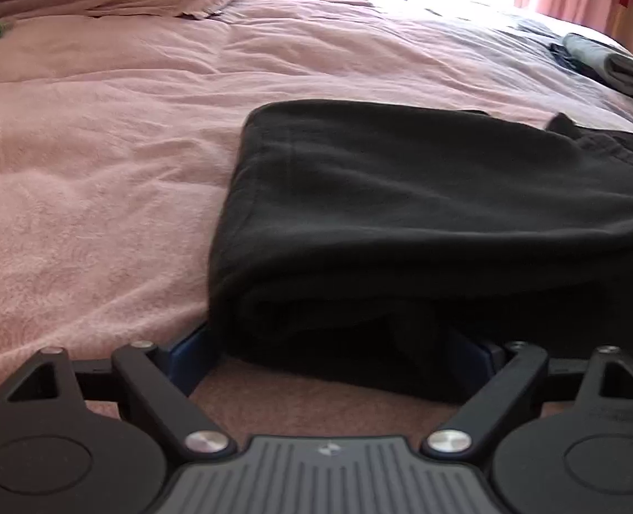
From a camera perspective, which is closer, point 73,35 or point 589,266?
point 589,266

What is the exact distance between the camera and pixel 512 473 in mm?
52

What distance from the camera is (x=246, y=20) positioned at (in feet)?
2.158

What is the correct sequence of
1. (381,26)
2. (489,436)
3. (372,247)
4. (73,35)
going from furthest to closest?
(381,26) > (73,35) > (372,247) > (489,436)

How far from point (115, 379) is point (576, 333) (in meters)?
0.166

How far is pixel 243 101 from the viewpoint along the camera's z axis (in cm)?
34.5

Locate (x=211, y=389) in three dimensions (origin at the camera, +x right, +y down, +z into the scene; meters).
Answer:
(-0.038, 0.048, 0.140)

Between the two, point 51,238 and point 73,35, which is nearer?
point 51,238

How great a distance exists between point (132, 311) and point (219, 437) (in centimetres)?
10.7

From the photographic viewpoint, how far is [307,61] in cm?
47.7

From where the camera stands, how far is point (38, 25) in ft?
1.784

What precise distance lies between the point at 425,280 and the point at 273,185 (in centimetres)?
8.0

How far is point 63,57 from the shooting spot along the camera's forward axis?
1.505 feet

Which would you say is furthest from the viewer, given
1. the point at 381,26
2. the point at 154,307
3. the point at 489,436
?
the point at 381,26

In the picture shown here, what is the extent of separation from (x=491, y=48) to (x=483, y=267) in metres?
0.683

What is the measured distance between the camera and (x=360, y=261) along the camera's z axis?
0.124 meters

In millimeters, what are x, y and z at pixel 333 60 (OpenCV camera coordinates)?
(20, -248, 483)

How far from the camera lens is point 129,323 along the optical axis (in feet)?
0.492

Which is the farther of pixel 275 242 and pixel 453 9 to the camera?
pixel 453 9

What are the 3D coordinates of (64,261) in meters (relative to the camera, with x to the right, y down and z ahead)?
(-0.118, 0.004, 0.168)

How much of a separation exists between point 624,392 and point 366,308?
0.268 ft

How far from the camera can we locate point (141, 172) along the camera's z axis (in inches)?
9.24

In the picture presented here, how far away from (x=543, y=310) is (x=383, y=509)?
0.433ft
